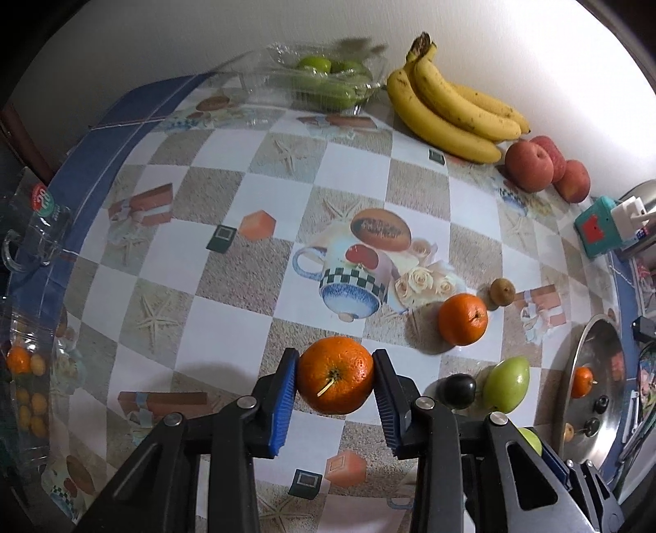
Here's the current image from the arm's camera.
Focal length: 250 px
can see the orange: YES
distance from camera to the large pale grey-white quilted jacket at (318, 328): not in view
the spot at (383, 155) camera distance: 0.23 meters
